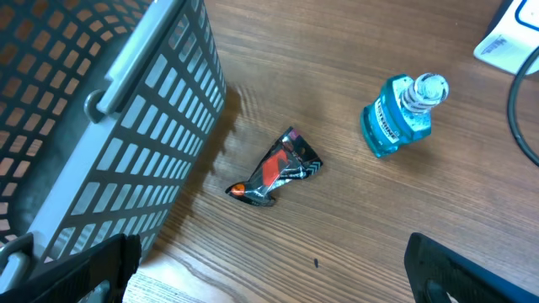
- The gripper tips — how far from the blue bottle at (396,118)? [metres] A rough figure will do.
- The fingertips are 0.26 m from the blue bottle at (396,118).
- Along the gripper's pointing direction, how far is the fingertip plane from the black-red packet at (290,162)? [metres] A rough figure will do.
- The black-red packet at (290,162) is 0.29 m ahead.
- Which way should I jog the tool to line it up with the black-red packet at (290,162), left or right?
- From what I can see, right.
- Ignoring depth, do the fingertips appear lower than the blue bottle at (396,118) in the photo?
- Yes.
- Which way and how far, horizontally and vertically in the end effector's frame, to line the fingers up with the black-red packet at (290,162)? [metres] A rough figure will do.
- The in-plane displacement from the gripper axis to the black-red packet at (290,162) amounts to 0.03 m to the right and 0.12 m down.
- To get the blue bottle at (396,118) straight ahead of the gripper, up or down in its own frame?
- For pointing at the blue bottle at (396,118), the required vertical shift in the end effector's frame is down.
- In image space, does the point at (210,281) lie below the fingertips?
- Yes.
